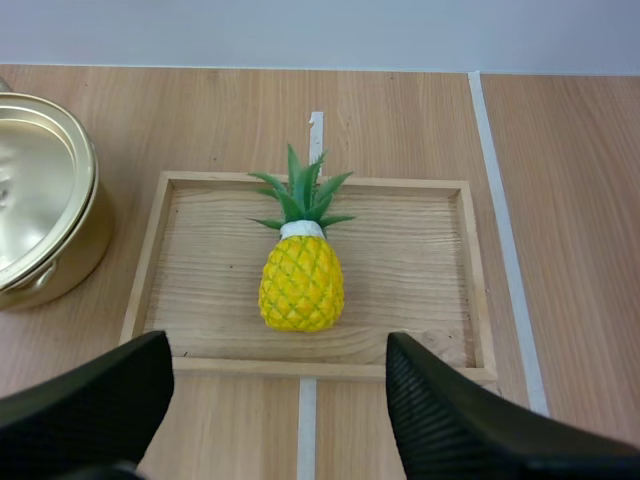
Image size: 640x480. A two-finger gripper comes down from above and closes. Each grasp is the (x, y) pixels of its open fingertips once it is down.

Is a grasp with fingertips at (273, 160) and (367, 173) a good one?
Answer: No

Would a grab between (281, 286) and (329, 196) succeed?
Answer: No

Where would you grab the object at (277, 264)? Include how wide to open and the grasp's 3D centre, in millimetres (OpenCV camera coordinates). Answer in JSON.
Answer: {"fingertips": [[268, 232], [356, 239]], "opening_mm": 65, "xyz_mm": [-8, -6, 287]}

